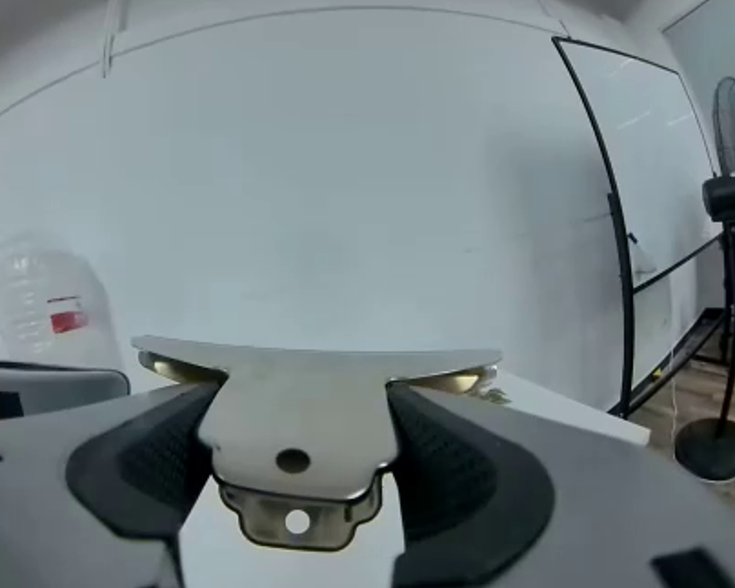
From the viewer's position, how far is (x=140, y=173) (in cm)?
66.6

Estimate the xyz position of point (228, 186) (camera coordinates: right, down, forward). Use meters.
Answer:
(-0.437, -0.340, 0.753)

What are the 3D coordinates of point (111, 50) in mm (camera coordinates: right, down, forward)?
(-1025, -1011, 548)

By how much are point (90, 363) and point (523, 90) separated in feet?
6.799

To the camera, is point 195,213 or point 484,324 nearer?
point 195,213

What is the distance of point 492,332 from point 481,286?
0.567 feet

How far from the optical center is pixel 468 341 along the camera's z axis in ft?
3.247

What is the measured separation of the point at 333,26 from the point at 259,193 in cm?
80.2

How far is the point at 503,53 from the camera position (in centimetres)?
101.5

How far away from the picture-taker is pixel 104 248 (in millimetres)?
650

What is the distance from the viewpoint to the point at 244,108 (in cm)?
74.4

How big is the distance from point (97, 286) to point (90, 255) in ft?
0.380

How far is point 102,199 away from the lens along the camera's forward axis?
2.072 ft

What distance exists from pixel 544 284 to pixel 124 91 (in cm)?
184.0

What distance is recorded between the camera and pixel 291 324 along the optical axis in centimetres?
83.2

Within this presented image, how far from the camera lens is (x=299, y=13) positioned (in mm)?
762

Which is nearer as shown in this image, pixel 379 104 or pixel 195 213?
pixel 195 213

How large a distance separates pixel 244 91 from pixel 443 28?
96.6cm

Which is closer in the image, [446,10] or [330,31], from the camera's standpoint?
[330,31]

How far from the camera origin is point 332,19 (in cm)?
80.0

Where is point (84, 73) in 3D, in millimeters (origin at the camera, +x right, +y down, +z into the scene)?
(-1142, -902, 527)
